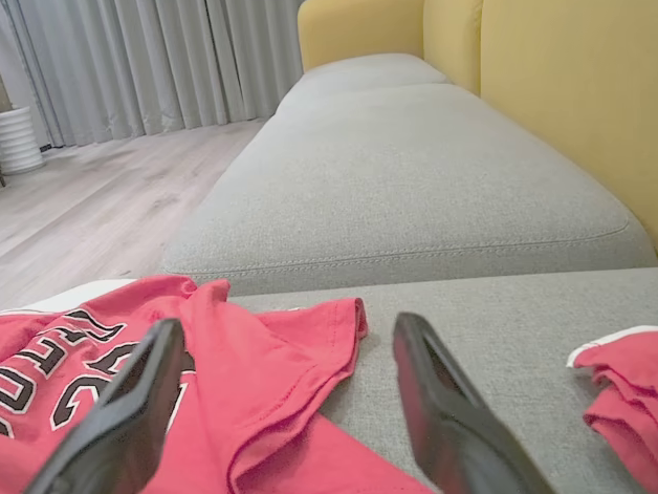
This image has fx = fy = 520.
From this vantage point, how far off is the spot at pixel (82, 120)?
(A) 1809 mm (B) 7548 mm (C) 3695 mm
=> C
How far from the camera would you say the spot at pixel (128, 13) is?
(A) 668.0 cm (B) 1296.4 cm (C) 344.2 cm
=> C
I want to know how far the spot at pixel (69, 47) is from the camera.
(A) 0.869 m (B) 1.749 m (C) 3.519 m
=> C
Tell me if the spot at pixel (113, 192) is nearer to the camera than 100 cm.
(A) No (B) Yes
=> A
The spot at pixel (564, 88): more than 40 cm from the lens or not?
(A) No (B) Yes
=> B
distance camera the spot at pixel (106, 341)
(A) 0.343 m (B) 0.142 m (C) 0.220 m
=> A
